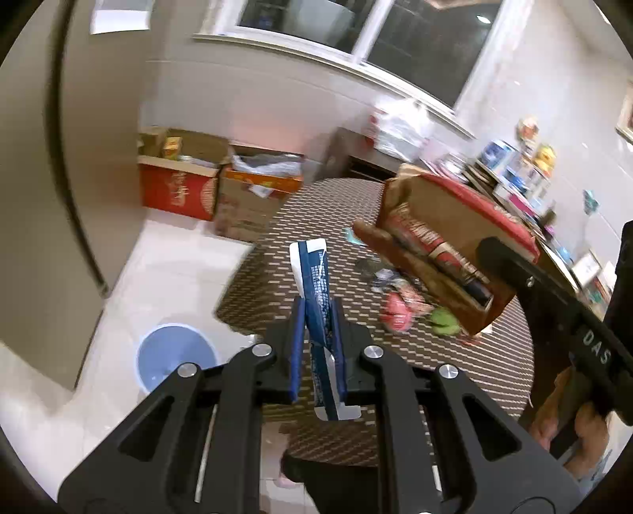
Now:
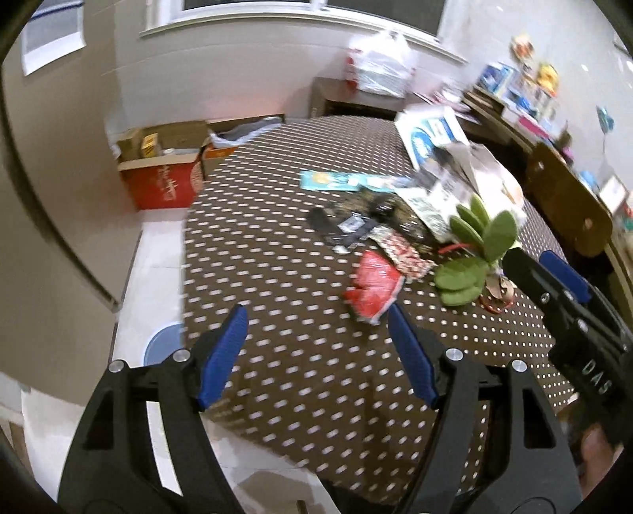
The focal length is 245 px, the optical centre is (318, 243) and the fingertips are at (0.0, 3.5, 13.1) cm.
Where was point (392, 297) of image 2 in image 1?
[407, 323]
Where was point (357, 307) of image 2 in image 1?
[389, 326]
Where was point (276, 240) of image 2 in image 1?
[334, 276]
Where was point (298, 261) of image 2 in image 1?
[349, 292]
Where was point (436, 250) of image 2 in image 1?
[434, 298]
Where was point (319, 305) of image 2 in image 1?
[364, 322]
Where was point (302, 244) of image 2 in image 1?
[351, 282]
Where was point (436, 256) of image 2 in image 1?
[431, 303]
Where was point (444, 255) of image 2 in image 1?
[438, 302]
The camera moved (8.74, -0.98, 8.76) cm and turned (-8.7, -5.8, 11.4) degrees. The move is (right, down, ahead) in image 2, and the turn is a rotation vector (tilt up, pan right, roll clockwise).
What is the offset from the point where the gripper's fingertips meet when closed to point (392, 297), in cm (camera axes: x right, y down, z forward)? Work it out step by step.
Same point in image 1: (407, 323)
Lens distortion: too large to triangulate
Estimated depth ≈ 15.3 cm
Right of the camera ≈ 4.9 cm
Down from the camera ≈ 3.6 cm
From the fingertips = (right, down, depth) − fingertips = (4.9, 3.6, 15.3) − (0.0, 3.5, 13.1) = (4.9, 0.1, 2.2) cm
Between the fingers? no
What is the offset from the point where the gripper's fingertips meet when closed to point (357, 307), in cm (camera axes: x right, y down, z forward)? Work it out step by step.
Same point in image 1: (389, 326)
Lens distortion: too large to triangulate
Estimated depth ≈ 15.1 cm
Right of the camera ≈ 2.5 cm
Down from the camera ≈ 4.1 cm
From the fingertips = (right, down, depth) − fingertips = (2.5, 4.1, 15.1) − (0.0, 3.5, 13.1) = (2.5, 0.6, 2.0) cm
Between the fingers? no
